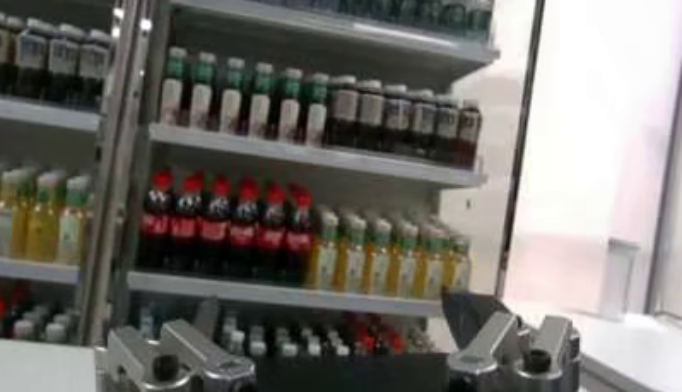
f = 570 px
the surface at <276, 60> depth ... 1.71 m
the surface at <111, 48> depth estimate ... 1.19 m
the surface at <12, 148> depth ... 1.52 m
